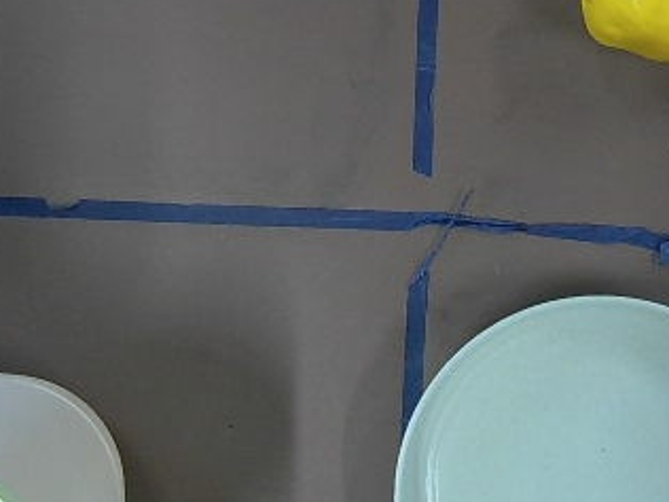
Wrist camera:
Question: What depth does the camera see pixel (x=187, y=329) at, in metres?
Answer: 0.505

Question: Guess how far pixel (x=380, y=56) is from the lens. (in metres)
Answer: 0.486

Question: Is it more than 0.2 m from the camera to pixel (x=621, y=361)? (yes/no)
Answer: Yes

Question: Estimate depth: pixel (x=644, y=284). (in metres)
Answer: 0.494

